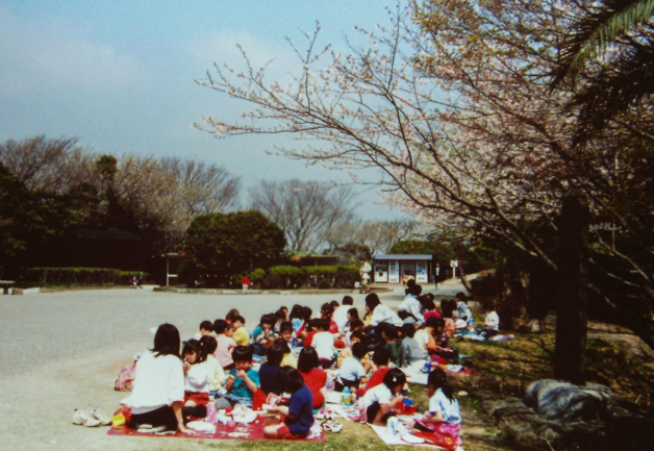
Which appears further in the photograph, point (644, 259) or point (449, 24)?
point (644, 259)

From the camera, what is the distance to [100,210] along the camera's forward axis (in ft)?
125

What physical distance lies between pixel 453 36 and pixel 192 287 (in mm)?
27163

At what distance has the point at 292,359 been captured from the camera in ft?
26.4

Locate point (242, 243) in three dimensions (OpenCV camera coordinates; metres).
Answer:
(-4.53, 0.95, 31.27)

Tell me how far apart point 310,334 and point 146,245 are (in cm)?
3302

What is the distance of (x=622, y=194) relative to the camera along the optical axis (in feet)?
19.4

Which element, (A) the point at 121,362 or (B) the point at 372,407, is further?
(A) the point at 121,362

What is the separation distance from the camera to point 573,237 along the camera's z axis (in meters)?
6.79

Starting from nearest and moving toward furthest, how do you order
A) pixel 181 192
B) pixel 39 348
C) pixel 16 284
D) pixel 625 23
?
pixel 625 23
pixel 39 348
pixel 16 284
pixel 181 192

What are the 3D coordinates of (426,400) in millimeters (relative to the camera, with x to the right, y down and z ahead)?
(1262, 2226, 7475)

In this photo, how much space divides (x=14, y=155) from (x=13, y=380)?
35167mm

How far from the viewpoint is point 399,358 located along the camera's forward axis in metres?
9.19

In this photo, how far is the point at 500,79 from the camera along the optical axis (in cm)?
664

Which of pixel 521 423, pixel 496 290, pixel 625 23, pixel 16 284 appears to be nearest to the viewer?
pixel 625 23

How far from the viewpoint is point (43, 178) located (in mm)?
38302

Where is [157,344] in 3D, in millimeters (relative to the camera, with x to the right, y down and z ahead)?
(-1641, 1152, 5638)

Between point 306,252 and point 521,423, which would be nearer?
point 521,423

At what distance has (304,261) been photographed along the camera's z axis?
42881 millimetres

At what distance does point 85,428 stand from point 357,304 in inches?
686

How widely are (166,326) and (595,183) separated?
4844mm

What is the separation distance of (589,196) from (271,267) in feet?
87.0

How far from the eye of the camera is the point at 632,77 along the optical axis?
4.65 meters
